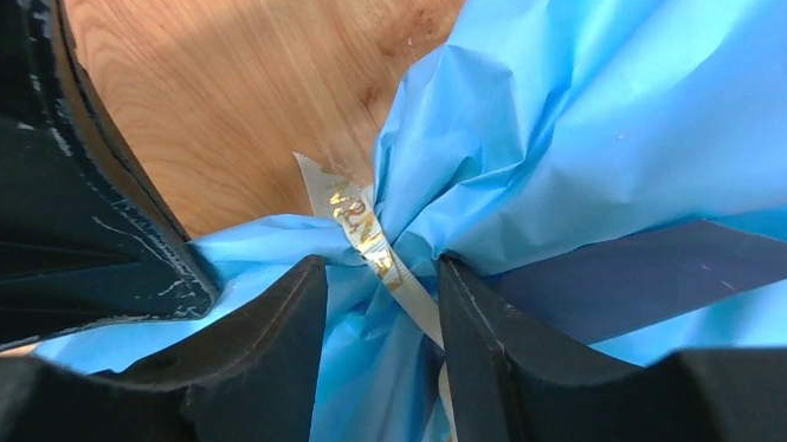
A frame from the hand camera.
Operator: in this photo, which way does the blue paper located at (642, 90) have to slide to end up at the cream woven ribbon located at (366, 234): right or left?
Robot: left
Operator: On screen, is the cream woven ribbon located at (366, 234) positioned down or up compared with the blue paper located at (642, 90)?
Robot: down
